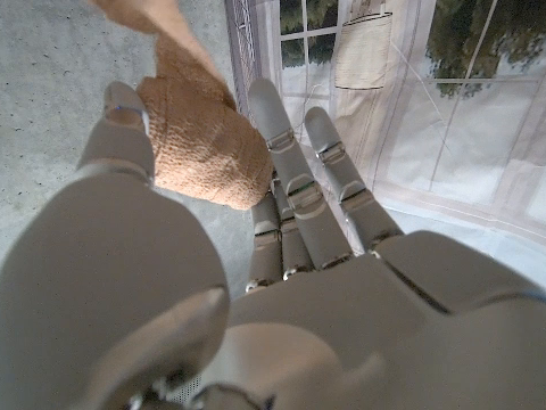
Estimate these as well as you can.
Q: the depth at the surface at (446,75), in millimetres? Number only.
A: 400
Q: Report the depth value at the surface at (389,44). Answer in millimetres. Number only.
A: 465
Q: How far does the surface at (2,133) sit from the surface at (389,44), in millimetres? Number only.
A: 823
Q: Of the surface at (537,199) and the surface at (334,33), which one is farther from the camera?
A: surface at (334,33)
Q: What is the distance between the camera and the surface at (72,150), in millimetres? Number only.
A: 648
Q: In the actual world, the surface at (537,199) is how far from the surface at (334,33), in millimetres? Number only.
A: 442
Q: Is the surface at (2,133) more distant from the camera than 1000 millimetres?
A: No.
